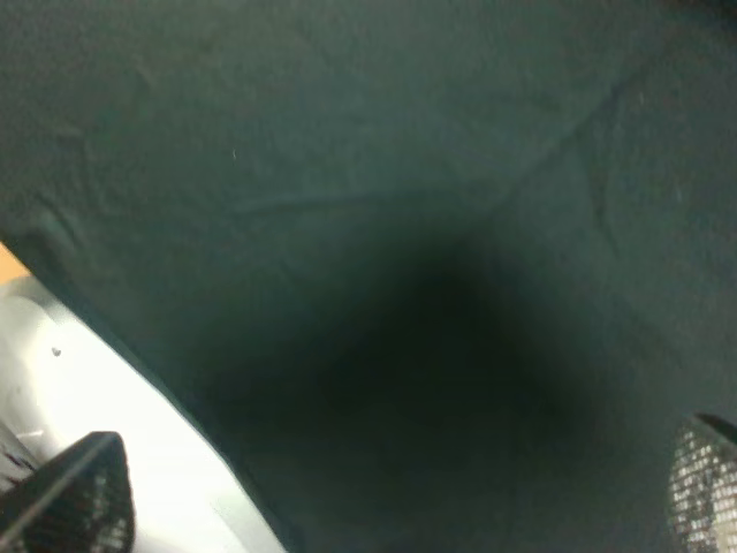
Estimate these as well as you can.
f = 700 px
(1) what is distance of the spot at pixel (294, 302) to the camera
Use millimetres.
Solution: About 434 millimetres from the camera.
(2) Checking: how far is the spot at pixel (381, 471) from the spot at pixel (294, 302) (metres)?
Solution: Looks like 0.114 metres.
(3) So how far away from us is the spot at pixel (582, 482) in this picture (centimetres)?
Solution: Roughly 39.3 centimetres.
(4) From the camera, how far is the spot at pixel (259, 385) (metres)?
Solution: Roughly 0.431 metres.
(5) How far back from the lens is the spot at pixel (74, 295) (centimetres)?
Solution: Approximately 46.4 centimetres.
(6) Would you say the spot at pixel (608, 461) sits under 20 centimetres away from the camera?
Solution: no
